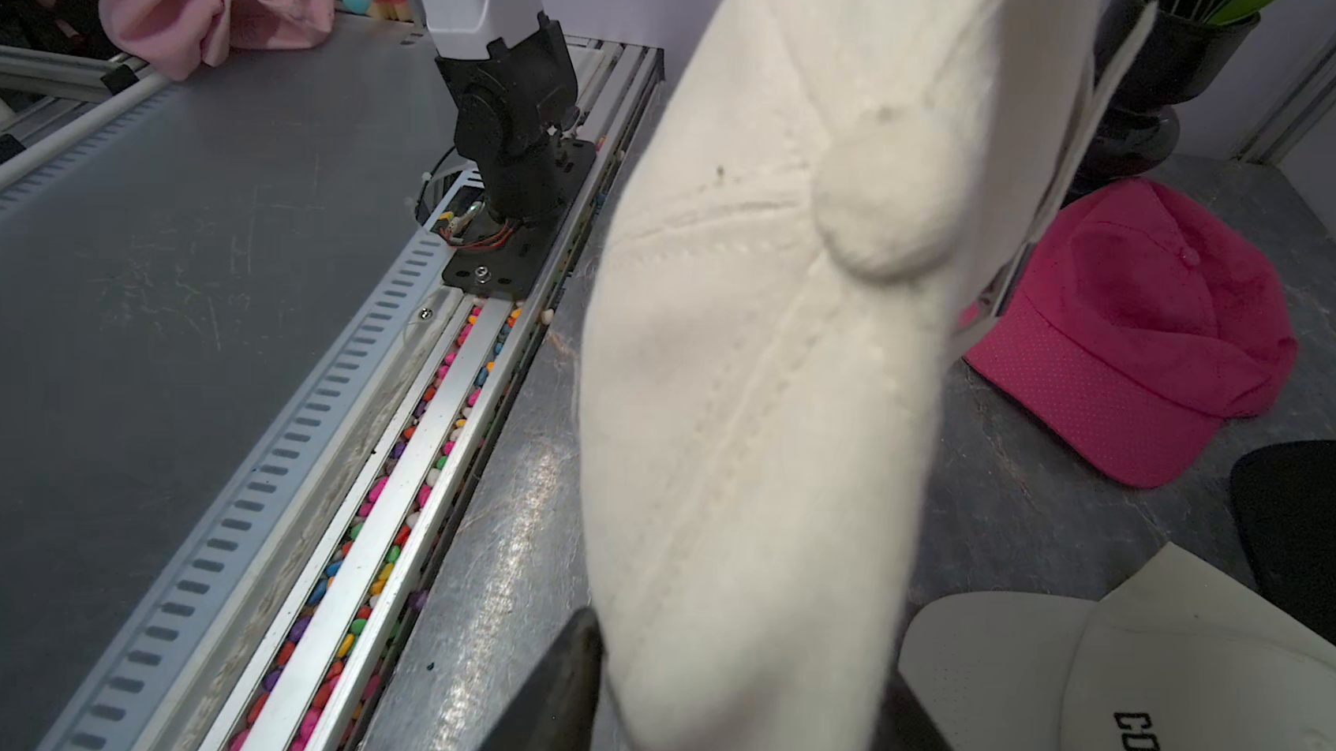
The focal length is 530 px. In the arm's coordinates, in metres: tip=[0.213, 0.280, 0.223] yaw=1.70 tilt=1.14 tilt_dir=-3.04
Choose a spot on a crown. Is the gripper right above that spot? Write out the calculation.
Crown: at (767, 371)
Where the gripper would land: (688, 740)
Offset right in the picture ≈ 0.003 m
Offset up in the picture ≈ 0.016 m
Picture right, in the arm's axes = (cos(yaw), sin(yaw)) = (cos(1.70), sin(1.70)) = (-0.129, 0.992)
Picture up, in the arm's axes = (-sin(yaw), cos(yaw)) = (-0.992, -0.129)
Move = offset right × picture right + offset up × picture up = 0.003 × (-0.129, 0.992) + 0.016 × (-0.992, -0.129) = (-0.016, 0.001) m
Goal = tip + move = (0.213, 0.280) + (-0.016, 0.001) = (0.197, 0.281) m
Length of the move = √((-0.016)² + 0.001²) = 0.016 m
Lined up (within 0.02 m)? 0.016 < 0.02, so yes
